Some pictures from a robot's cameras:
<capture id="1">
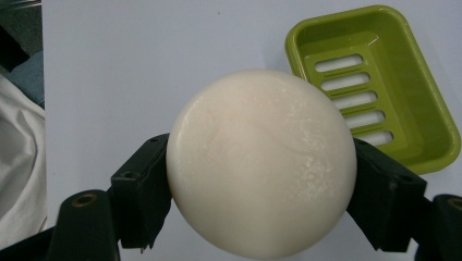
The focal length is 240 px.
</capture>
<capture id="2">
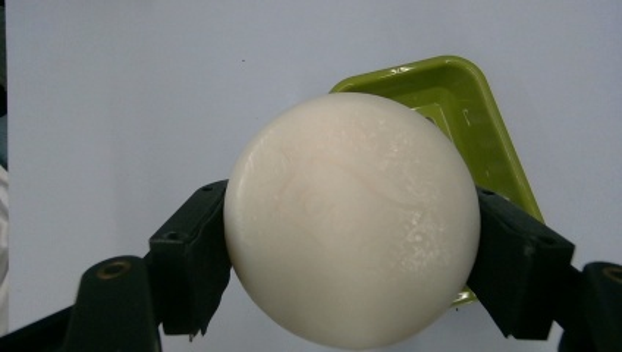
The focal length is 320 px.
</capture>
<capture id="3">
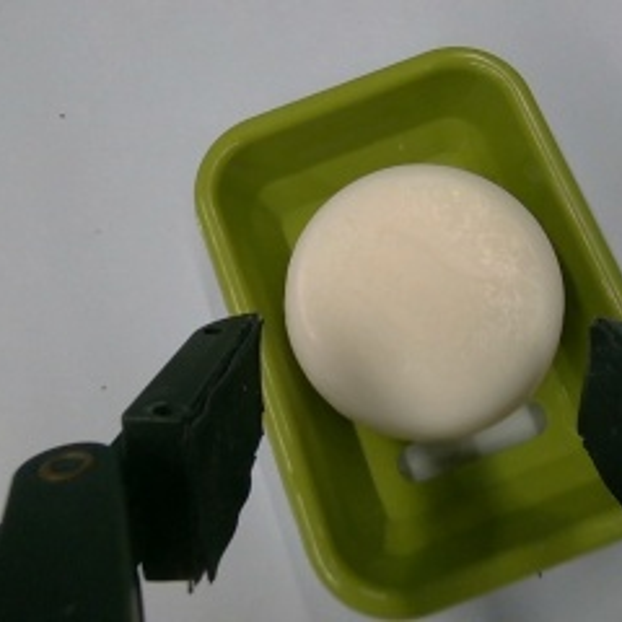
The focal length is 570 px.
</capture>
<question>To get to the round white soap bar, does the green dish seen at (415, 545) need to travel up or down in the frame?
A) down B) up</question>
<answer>B)</answer>
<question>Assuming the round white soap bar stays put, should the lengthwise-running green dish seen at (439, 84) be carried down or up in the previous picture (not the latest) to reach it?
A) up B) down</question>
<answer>B)</answer>
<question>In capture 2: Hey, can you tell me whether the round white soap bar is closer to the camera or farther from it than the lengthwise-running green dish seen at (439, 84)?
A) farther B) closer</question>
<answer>B)</answer>
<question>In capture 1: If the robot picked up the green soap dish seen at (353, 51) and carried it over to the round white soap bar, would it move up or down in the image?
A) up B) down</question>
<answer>B)</answer>
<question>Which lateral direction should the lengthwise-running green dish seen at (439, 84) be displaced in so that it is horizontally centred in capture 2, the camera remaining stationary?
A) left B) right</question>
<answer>A)</answer>
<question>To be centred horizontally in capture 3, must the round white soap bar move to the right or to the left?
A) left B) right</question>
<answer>A)</answer>
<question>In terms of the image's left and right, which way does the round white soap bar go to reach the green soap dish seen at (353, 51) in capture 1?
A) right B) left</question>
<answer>A)</answer>
